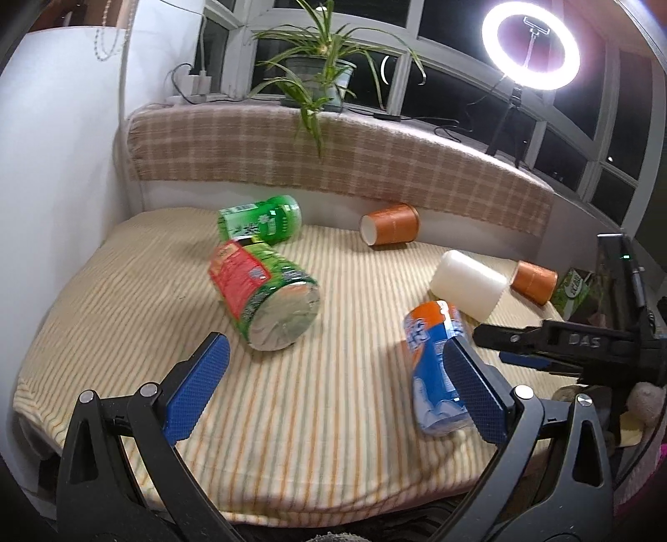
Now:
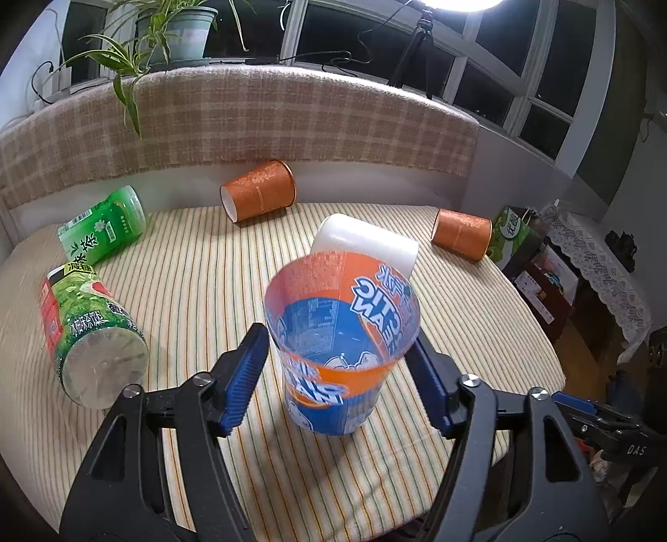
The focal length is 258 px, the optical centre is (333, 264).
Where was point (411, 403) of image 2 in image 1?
hidden
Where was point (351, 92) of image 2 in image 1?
[463, 160]
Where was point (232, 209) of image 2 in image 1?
[371, 234]
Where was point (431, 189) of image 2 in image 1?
[512, 246]
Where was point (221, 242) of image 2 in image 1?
[361, 257]
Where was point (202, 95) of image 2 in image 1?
[358, 141]
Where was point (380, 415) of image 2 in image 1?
hidden
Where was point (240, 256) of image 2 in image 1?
[377, 270]
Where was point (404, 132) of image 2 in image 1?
[497, 195]
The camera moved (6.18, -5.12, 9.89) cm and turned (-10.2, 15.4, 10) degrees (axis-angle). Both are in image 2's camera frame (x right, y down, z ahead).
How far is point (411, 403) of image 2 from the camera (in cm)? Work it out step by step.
In image 1: hidden, so can't triangulate
Depth by eye ≈ 19.5 cm
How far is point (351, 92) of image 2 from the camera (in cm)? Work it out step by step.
In image 1: (463, 160)
Lens distortion: too large to triangulate
Depth by eye ≈ 29.7 cm
